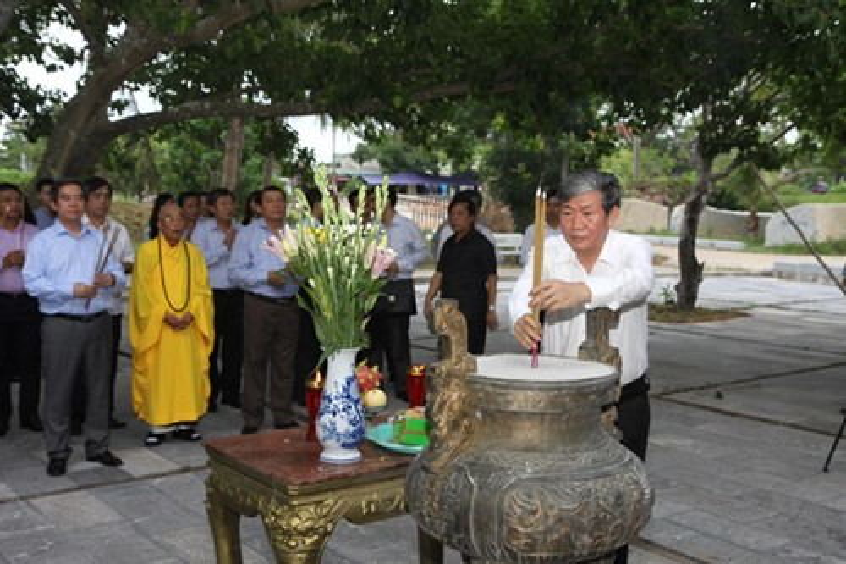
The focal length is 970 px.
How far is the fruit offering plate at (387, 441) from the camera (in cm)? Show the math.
Opposite edges: (366, 429), (423, 448)
Actual size ≈ 21.9 cm
Apparent size = √((423 - 366)² + (448 - 429)²) = 60 px
Distance from the camera = focal length × actual size / apparent size = 970 × 21.9 / 60 = 354.1 cm
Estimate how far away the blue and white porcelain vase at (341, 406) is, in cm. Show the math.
Opposite edges: (341, 348), (341, 464)
Actual size ≈ 39.7 cm
Apparent size = 464 - 348 = 116 px
Distance from the camera = focal length × actual size / apparent size = 970 × 39.7 / 116 = 332.0 cm
